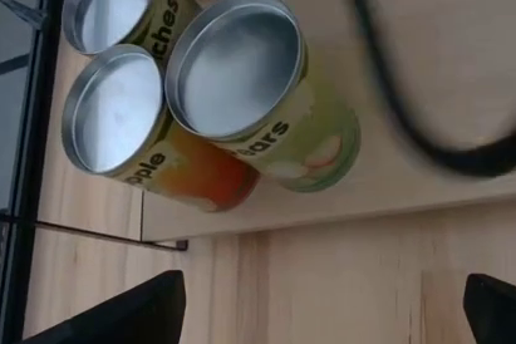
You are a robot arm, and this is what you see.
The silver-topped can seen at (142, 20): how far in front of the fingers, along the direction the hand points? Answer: 5.3 in
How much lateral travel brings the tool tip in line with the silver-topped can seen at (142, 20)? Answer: 3.6 in to the left
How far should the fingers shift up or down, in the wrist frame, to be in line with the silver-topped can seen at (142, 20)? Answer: 3.3 in up
